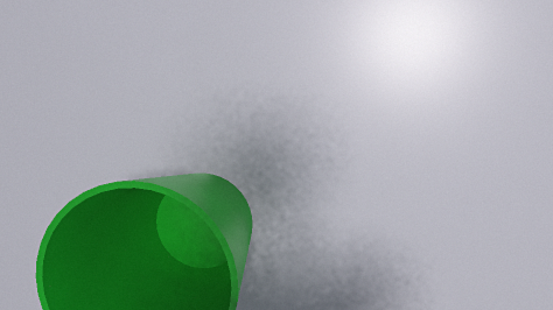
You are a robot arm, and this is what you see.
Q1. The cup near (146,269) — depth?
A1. 12.0 inches

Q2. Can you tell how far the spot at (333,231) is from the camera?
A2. 12.5 inches

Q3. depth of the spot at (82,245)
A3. 10.2 inches

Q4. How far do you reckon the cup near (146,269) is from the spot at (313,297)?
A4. 4.0 inches

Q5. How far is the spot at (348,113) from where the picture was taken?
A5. 12.1 inches

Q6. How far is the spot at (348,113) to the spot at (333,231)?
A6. 2.9 inches

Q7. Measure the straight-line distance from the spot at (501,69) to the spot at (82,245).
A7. 9.6 inches

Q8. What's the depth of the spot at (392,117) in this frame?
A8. 12.0 inches

